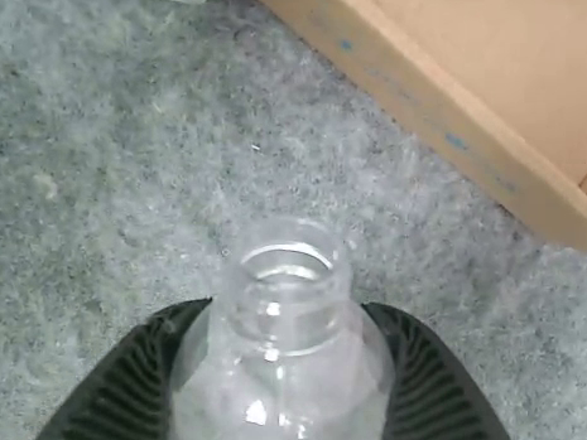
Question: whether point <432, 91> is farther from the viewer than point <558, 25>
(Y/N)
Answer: N

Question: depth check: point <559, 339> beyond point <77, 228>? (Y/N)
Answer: Y

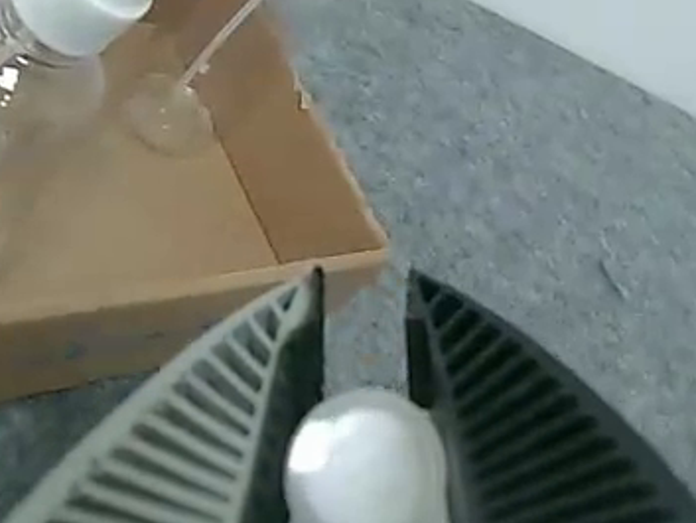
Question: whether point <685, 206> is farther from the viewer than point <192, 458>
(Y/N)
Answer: Y

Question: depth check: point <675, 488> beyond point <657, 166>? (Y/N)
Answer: N

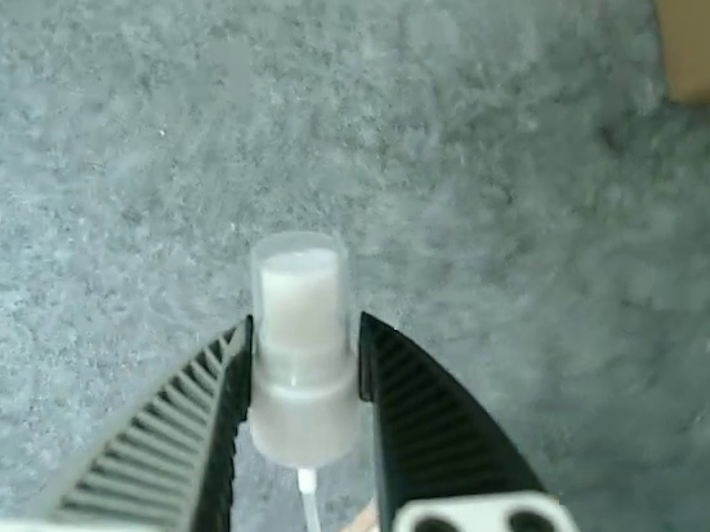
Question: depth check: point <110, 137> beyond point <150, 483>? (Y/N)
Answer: Y

